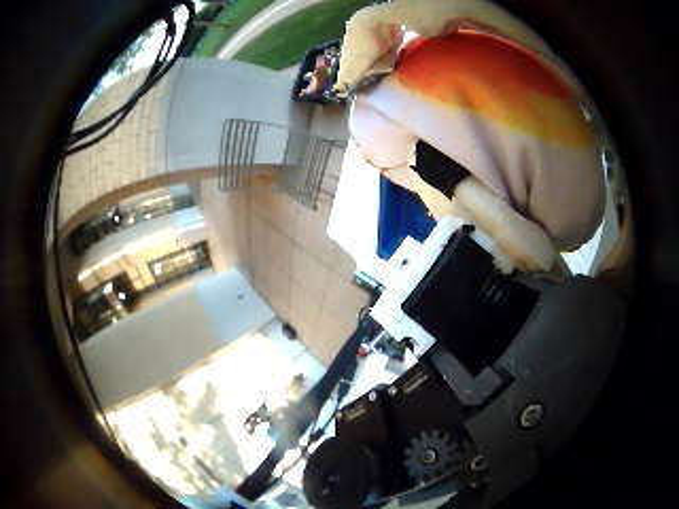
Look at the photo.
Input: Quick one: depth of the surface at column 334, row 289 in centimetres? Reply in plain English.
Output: The range from the camera to the surface at column 334, row 289 is 178 cm.
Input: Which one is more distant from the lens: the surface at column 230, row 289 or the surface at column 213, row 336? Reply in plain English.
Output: Of the surface at column 230, row 289 and the surface at column 213, row 336, the more distant from the viewpoint is the surface at column 230, row 289.
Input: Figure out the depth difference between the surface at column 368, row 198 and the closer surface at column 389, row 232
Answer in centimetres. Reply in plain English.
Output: The surface at column 368, row 198 is farther from the camera than the surface at column 389, row 232 by 7 cm.
